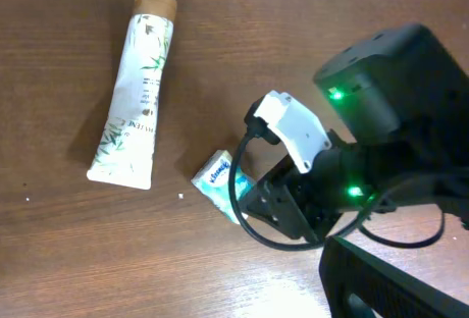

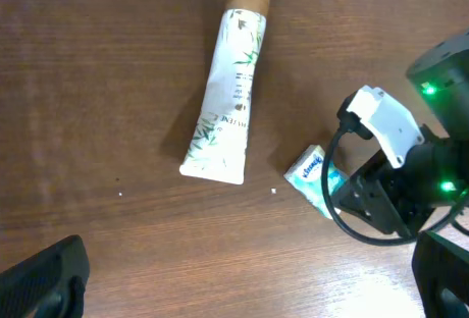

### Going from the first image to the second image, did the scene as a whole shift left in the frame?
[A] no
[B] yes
A

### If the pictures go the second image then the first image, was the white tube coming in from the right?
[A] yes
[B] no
A

